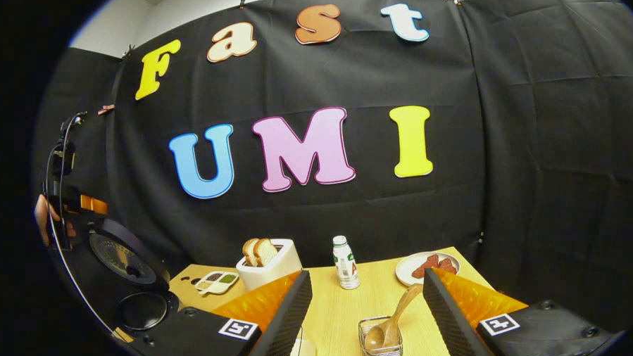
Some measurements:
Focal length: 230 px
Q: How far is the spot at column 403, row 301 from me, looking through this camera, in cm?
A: 31.4
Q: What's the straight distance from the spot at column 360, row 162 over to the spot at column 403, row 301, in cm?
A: 59.2
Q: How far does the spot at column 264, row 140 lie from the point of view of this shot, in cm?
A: 83.4
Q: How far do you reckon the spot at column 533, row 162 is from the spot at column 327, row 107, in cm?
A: 84.3
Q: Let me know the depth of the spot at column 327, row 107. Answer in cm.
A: 80.3
